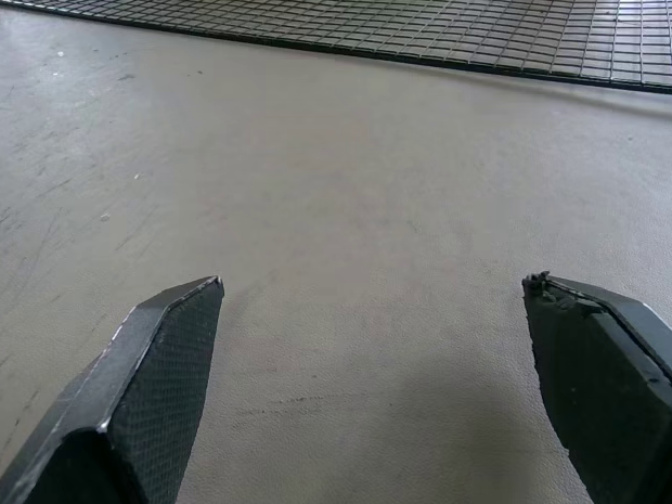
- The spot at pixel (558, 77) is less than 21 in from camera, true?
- Yes.
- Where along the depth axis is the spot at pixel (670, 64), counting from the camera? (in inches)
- 8.6 in.
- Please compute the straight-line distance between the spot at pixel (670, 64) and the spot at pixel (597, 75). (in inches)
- 1.6 in.
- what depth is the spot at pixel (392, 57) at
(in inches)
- 9.3 in.
